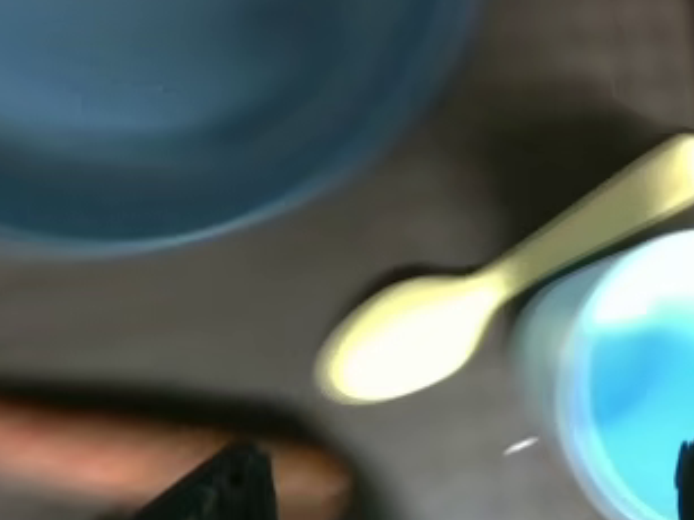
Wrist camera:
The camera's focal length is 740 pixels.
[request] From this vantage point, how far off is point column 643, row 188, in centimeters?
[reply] 25.0cm
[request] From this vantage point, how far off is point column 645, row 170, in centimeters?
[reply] 25.0cm
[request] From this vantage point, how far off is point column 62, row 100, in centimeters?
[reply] 24.7cm
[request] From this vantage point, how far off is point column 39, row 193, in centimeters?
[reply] 22.3cm
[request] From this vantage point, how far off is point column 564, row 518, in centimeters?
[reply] 25.1cm
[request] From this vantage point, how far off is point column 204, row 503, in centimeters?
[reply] 7.8cm
